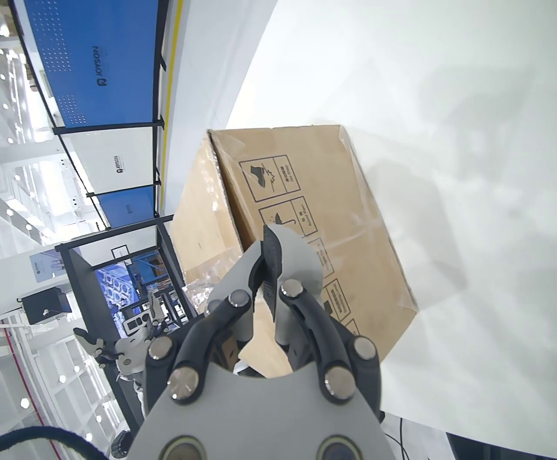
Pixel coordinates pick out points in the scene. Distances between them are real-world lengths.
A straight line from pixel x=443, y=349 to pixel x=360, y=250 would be 16.1 cm long.
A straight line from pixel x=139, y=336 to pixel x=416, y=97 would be 49.4 cm long.
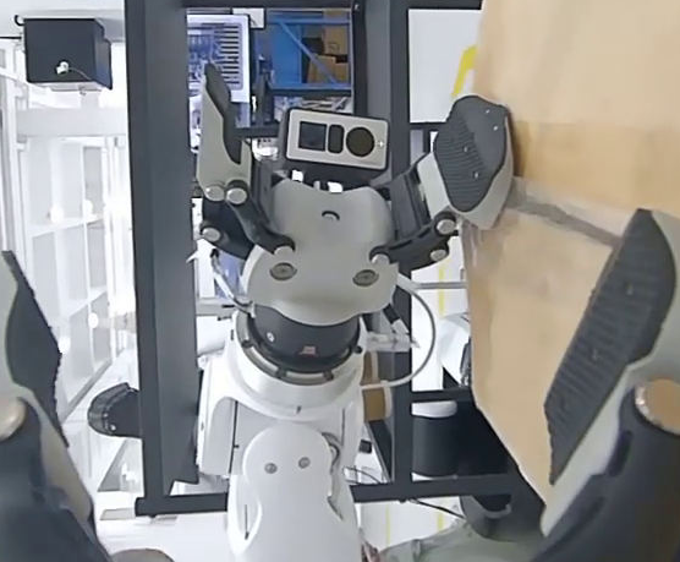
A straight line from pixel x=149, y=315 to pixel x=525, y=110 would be 59.6 cm long.
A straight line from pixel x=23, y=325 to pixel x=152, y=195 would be 65.9 cm long.
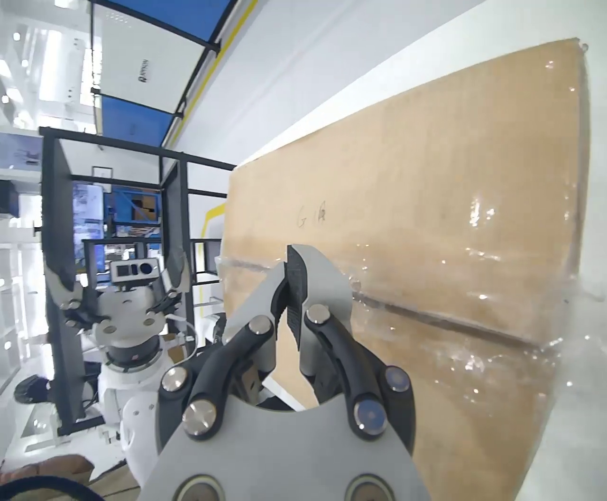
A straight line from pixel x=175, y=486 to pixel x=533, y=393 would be 13.8 cm long.
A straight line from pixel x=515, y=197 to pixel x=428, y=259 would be 4.7 cm long.
